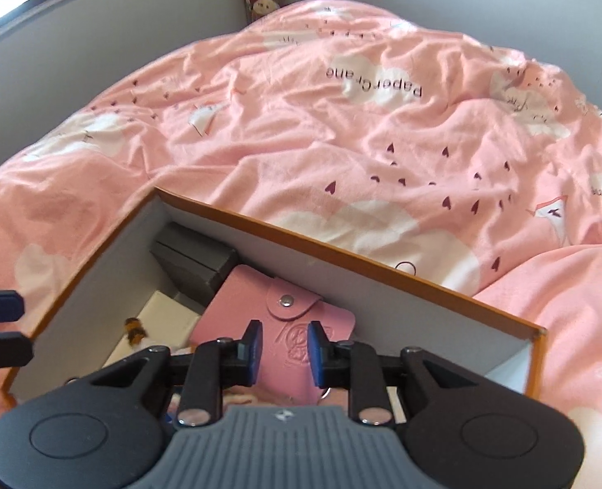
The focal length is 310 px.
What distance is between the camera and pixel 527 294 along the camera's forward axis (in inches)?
8.87

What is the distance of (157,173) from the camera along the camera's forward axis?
13.52 inches

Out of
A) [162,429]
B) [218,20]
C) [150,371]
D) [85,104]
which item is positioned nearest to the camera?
[162,429]

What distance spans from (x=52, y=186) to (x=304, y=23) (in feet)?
2.577

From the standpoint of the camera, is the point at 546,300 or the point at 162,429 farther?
the point at 546,300

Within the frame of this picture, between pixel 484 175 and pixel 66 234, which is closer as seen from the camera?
pixel 66 234

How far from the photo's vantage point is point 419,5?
4.299 ft

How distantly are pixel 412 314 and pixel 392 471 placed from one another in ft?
0.490

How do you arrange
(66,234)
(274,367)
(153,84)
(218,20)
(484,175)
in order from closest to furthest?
(274,367) < (66,234) < (484,175) < (153,84) < (218,20)

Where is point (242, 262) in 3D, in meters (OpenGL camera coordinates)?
(-0.047, -0.015, -0.245)

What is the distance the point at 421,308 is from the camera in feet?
0.555

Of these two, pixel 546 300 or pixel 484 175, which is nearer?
pixel 546 300

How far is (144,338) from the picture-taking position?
221 mm

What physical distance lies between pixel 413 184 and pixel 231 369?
0.996ft

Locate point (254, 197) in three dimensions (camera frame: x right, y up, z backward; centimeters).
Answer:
(-5.0, 5.0, -32.5)

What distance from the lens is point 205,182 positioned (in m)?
0.344

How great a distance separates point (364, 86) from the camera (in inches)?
18.79

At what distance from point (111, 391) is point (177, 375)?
2.9cm

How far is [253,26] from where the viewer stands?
2.491 feet

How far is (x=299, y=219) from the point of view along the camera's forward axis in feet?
1.001

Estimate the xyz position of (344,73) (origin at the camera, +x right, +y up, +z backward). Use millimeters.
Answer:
(79, 298, -478)

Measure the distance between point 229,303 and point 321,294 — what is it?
0.069m

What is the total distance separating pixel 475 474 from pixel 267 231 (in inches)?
6.74
